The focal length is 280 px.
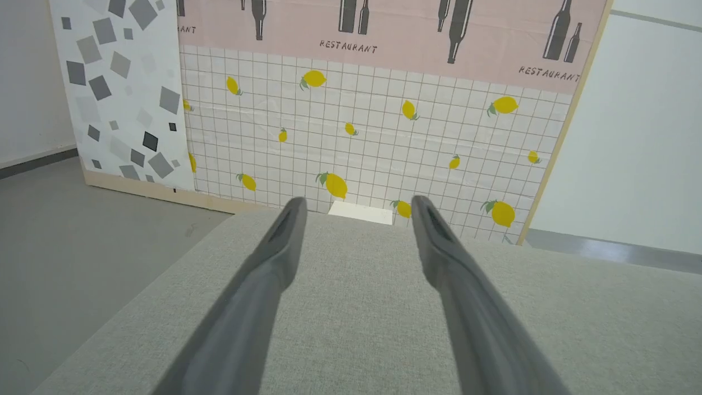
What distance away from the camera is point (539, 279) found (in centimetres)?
37.6

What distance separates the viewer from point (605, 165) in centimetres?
99.7

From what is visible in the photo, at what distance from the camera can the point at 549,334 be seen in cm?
28.8

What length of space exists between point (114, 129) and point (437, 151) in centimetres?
121.8

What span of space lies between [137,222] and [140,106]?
429 mm

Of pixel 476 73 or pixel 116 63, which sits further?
pixel 116 63

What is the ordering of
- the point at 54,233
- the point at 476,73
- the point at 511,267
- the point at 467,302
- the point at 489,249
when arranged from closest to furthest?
the point at 467,302, the point at 511,267, the point at 489,249, the point at 476,73, the point at 54,233

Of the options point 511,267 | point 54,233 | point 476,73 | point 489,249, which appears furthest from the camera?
point 54,233

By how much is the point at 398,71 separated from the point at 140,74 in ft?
2.901

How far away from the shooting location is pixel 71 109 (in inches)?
39.47

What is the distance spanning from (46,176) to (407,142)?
171.7cm

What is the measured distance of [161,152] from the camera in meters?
1.039

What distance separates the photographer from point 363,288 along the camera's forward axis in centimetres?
32.9

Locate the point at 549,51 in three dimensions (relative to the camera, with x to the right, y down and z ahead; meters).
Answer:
(0.551, -0.406, 0.739)

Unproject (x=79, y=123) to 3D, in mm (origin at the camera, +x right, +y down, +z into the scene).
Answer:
(-1092, -296, 1038)

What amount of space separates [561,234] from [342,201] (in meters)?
0.922

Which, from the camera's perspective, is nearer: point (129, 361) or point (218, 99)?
point (129, 361)

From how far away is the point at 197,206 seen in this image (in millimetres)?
1135

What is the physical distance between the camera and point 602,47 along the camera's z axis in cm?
84.9

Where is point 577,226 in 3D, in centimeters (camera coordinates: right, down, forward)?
(91.6, 12.0, 110.9)

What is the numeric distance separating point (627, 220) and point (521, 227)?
52.9 centimetres

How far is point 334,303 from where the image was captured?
30.3 cm

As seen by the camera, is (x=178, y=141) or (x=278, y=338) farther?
(x=178, y=141)
